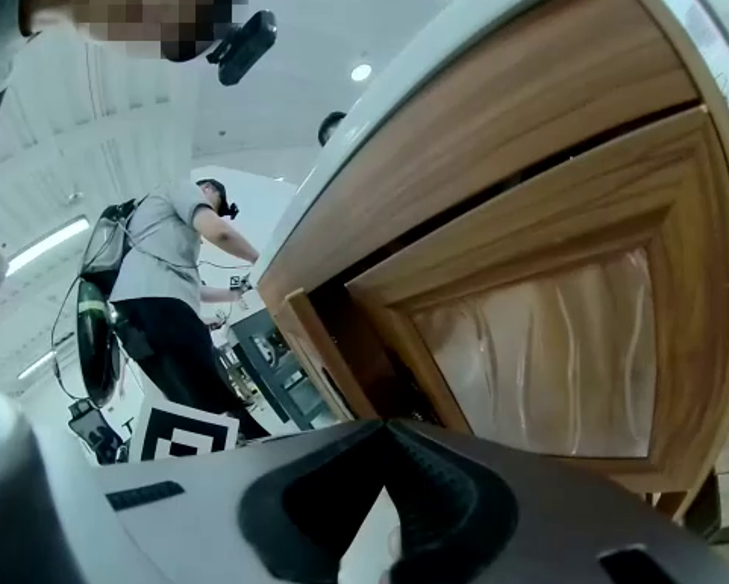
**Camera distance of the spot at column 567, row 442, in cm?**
12.5cm

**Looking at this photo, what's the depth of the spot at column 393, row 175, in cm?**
14.5cm

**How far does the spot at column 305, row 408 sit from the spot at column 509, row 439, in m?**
1.140m

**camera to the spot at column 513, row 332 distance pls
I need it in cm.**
13.3cm

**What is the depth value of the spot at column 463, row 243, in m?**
0.129m

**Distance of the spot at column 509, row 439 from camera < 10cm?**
no

